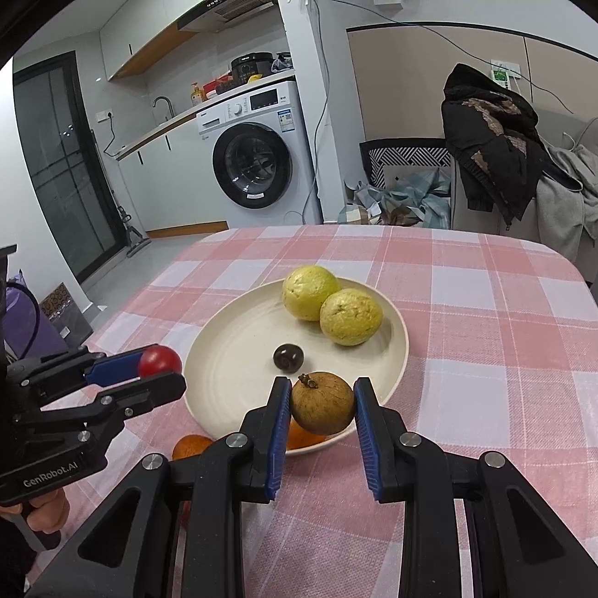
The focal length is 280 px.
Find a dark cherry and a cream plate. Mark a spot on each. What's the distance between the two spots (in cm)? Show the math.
Dark cherry: pixel (289, 356), depth ~ 22.8 cm
Cream plate: pixel (230, 372), depth ~ 25.0 cm
Gap across the image ~ 6.2 cm
Depth gap = 25.0 - 22.8 = 2.2 cm
Straight-line distance = sqrt(gap across the image**2 + depth gap**2) = sqrt(6.2**2 + 2.2**2) = 6.6 cm
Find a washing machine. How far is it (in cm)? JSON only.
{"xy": [255, 138], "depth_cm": 116.9}
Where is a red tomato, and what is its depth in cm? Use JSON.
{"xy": [158, 358], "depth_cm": 14.8}
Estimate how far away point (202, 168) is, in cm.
151.8
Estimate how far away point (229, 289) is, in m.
0.368
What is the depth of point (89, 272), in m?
1.776
